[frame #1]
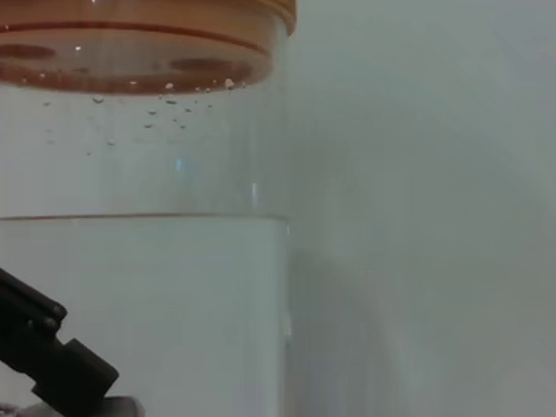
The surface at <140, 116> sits 35 cm from the camera.
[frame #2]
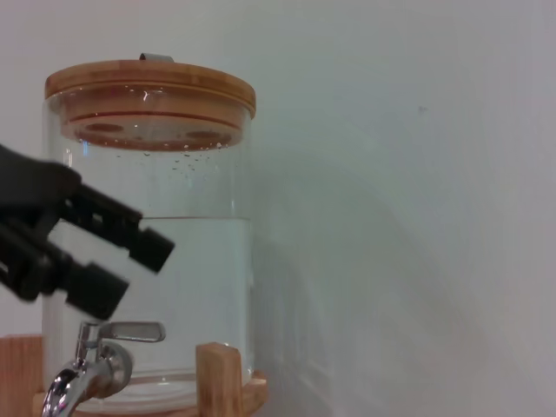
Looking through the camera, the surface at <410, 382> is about 42 cm away.
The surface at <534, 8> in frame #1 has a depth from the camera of 43 cm.
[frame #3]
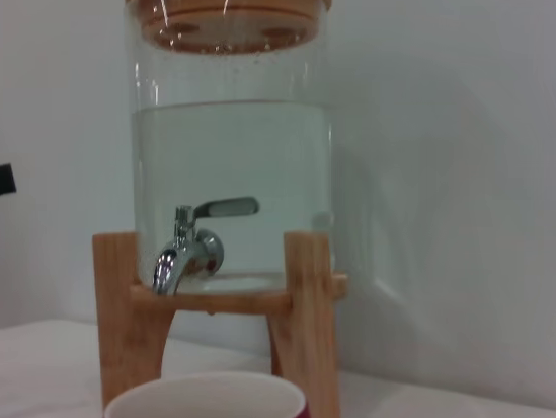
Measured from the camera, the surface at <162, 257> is 37 cm away.
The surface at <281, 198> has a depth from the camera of 41 cm.
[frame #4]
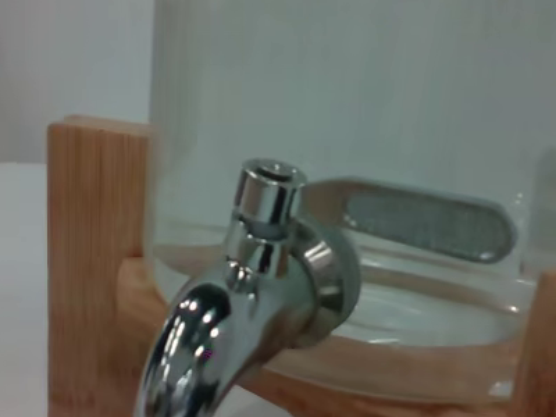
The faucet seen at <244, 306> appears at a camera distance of 17 cm.
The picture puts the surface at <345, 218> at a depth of 16 cm.
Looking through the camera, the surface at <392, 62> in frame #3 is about 52 cm away.
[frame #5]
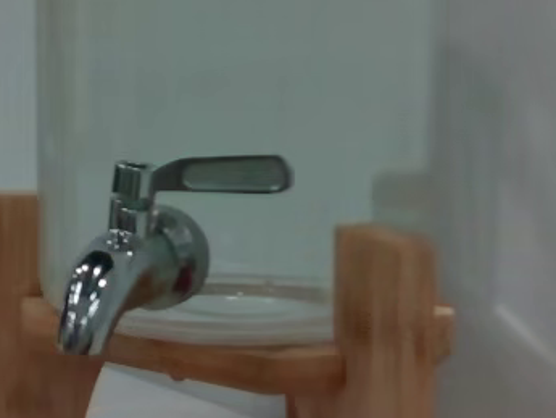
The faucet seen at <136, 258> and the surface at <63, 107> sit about 7 cm from each other.
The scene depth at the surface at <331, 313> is 33 cm.
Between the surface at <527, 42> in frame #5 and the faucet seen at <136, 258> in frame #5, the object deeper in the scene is the surface at <527, 42> in frame #5.
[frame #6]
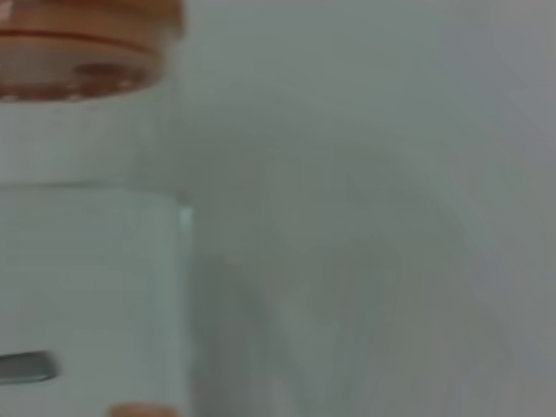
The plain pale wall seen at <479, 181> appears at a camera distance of 48 cm.
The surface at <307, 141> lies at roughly 52 cm from the camera.
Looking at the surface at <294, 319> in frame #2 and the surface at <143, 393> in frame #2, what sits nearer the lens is the surface at <143, 393> in frame #2.
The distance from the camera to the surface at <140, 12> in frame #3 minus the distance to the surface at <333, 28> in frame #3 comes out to -13 cm.
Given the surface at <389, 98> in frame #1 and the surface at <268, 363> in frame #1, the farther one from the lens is the surface at <389, 98> in frame #1.
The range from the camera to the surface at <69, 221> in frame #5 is 33 cm.
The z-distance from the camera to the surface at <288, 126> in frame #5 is 31 cm.
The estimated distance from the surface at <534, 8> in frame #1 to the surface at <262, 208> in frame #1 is 16 cm.
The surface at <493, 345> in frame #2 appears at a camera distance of 39 cm.
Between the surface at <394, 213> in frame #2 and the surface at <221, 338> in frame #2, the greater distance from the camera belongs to the surface at <394, 213> in frame #2.
